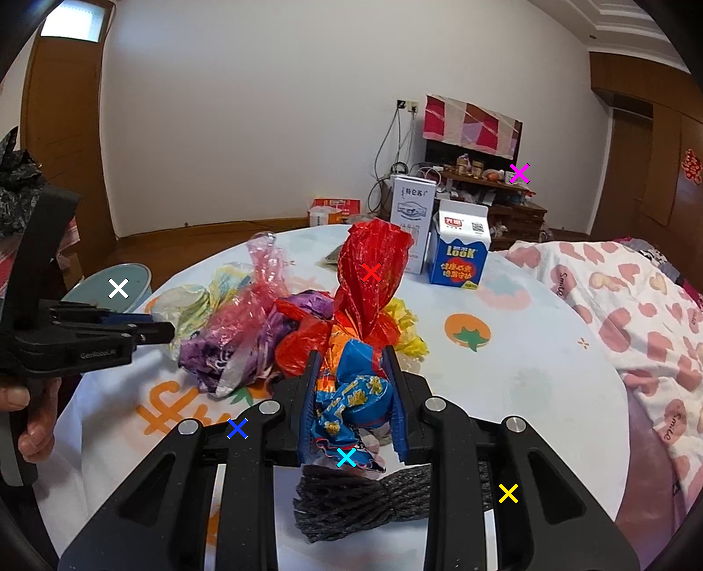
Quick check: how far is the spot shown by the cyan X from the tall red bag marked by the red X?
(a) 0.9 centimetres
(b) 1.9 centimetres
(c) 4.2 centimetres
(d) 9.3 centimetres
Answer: (d)
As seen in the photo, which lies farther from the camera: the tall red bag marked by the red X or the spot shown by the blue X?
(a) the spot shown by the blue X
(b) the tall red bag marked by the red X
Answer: (b)
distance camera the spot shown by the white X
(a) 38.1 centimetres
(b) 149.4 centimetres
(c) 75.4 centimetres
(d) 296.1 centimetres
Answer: (a)
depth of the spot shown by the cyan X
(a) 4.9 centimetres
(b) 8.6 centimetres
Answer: (b)
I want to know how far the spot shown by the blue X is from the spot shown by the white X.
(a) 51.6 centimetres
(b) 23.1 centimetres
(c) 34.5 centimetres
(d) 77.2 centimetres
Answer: (a)
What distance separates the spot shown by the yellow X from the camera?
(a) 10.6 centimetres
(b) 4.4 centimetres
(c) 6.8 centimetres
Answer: (b)
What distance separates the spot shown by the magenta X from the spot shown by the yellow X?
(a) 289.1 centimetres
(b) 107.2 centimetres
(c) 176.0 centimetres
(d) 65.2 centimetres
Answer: (a)
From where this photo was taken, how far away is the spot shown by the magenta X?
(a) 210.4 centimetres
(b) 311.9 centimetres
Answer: (a)
